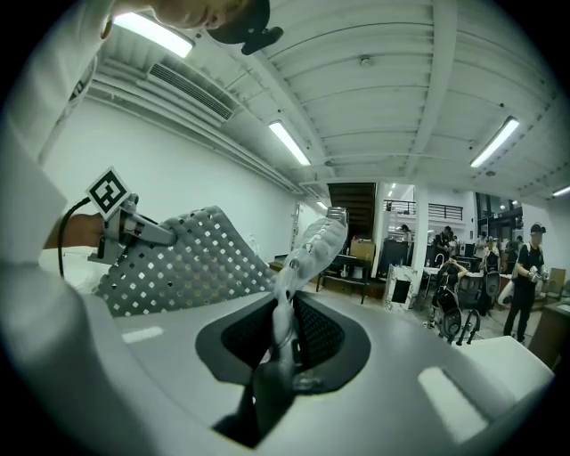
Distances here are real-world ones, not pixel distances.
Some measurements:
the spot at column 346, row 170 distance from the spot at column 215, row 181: 2.95 m.
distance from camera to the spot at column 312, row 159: 2.64 m.
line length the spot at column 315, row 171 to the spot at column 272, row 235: 2.11 m.
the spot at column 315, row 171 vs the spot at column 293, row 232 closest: The spot at column 315, row 171.
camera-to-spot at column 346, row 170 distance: 2.96 m.
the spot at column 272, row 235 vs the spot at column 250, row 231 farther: The spot at column 272, row 235.
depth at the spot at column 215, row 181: 2.39 m.
